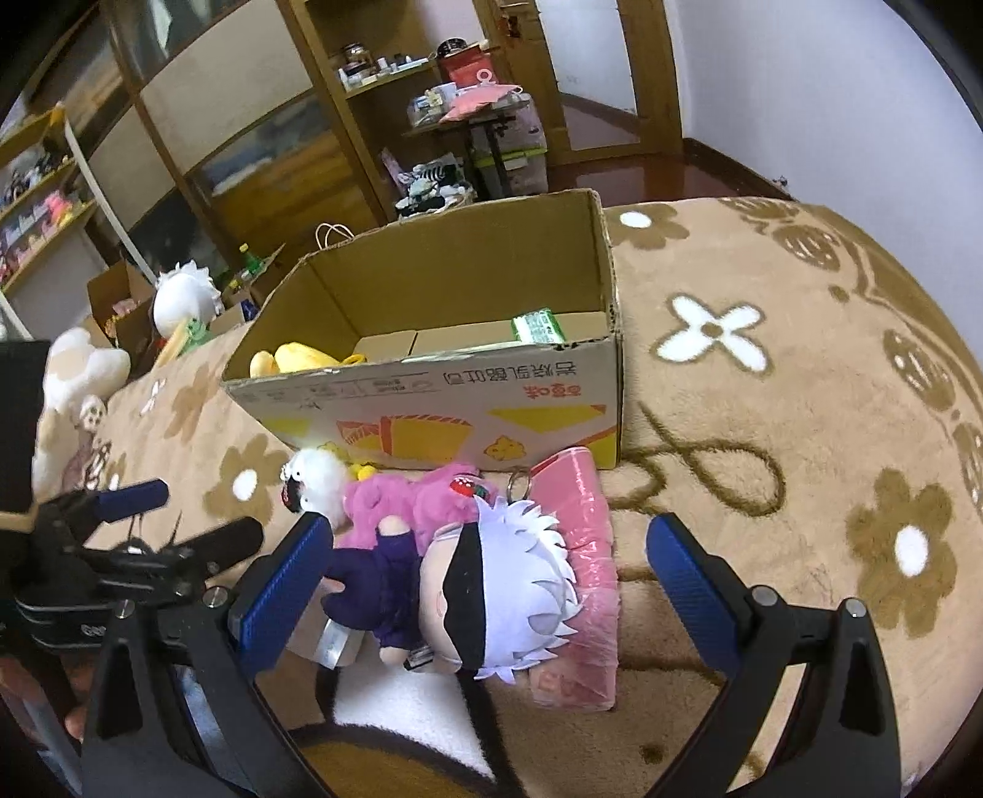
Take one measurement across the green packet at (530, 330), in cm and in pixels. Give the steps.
Actual size ~ 2.8 cm
Endpoints: (513, 335), (558, 324)
Apparent size = sqrt((558 - 513)**2 + (335 - 324)**2) = 46 px
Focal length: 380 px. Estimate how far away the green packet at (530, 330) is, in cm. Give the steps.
Depth = focal length * actual size / apparent size = 380 * 2.8 / 46 = 23.1 cm
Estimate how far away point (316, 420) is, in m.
0.219
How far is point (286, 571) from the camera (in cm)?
7.6
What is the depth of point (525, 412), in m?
0.180
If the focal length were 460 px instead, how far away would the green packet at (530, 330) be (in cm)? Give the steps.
Depth = focal length * actual size / apparent size = 460 * 2.8 / 46 = 28.0 cm
